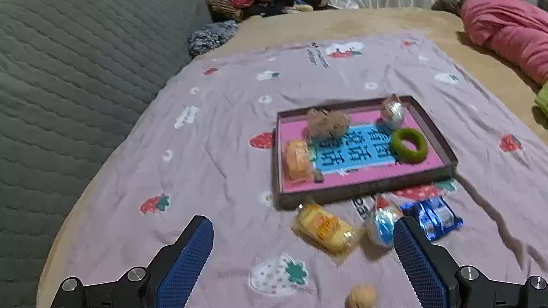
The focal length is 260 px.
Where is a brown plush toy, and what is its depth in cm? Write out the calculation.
Position in the image: (325, 123)
Endpoints: (306, 122), (348, 127)
Span in the image = sqrt((348 - 306)^2 + (127 - 122)^2) = 42 px
Real span: about 7.9 cm
Distance from the camera = focal length * real span / span in the image = 260 * 7.9 / 42 = 48.9 cm
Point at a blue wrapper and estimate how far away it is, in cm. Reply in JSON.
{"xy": [434, 216], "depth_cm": 32.1}
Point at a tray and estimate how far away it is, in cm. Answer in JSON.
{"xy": [372, 178], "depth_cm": 43.1}
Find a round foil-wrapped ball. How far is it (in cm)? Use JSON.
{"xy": [391, 110], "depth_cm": 49.7}
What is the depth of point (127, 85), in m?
0.713
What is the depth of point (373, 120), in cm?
55.2
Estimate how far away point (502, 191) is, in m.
0.350
